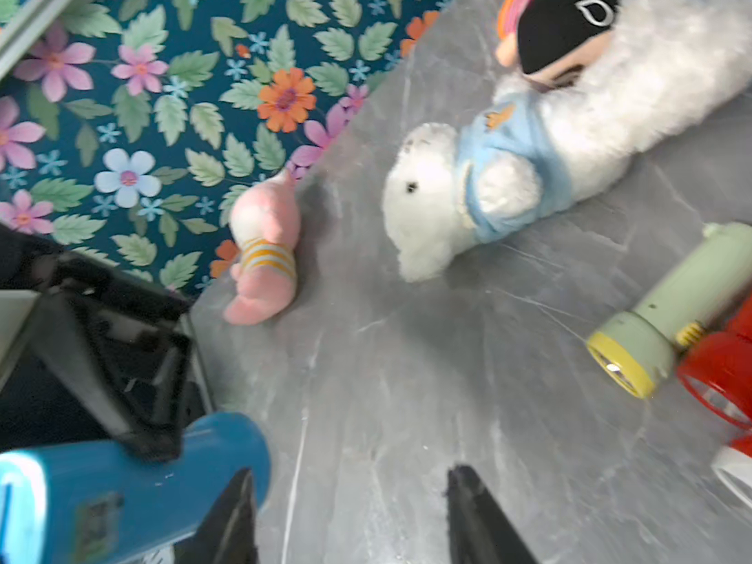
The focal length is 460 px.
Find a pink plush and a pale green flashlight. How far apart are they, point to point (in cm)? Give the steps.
Pink plush: pixel (264, 214), depth: about 58.4 cm
Pale green flashlight: pixel (636, 346), depth: about 28.7 cm
Gap across the image: about 29.0 cm
Depth gap = 58.4 - 28.7 = 29.7 cm
Distance = sqrt(gap across the image^2 + depth gap^2) = sqrt(29.0^2 + 29.7^2) = 41.5 cm
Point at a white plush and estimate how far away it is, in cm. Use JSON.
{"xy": [691, 47], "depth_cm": 28.3}
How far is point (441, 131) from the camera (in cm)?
41.4
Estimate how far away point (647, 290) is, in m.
0.341
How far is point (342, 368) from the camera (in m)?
0.478
